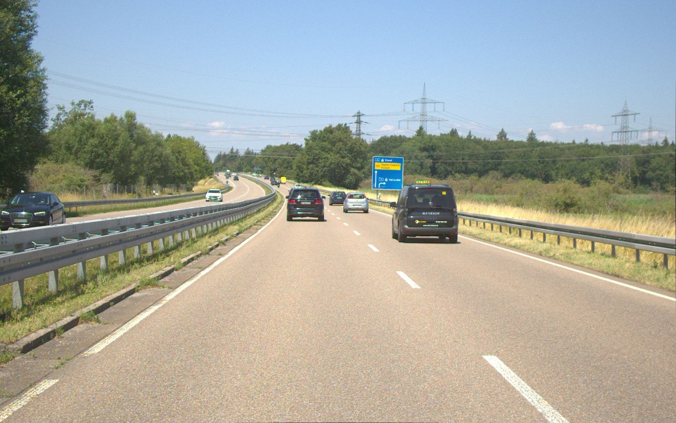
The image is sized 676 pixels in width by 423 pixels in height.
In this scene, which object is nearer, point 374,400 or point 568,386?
point 374,400

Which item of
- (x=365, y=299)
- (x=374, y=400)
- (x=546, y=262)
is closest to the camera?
(x=374, y=400)

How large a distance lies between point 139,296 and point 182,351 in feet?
19.1

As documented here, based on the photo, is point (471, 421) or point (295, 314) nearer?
point (471, 421)

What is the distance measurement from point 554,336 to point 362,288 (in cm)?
635

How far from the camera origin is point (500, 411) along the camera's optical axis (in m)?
8.44

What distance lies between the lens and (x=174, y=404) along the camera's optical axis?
8571 millimetres

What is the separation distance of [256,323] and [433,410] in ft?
18.6

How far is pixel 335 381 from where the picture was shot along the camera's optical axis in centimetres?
972

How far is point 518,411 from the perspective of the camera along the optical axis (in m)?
8.52

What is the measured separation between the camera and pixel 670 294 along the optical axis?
741 inches

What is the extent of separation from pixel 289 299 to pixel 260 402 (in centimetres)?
813

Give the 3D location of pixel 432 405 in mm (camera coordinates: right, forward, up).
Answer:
(686, 8575, -1400)

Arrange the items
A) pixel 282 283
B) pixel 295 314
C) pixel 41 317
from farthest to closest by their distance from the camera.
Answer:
pixel 282 283, pixel 295 314, pixel 41 317

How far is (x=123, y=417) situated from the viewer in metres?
8.02

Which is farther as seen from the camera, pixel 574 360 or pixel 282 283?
pixel 282 283

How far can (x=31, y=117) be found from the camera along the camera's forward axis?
59.9 m

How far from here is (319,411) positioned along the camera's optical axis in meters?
8.30

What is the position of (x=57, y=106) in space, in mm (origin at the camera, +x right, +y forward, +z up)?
(-14595, 63235, 5250)

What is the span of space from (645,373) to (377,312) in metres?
5.28

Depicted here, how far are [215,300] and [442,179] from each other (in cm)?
2185

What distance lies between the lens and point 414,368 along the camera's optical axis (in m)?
10.4

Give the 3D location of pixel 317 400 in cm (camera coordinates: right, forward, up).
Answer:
(-13, 879, -140)
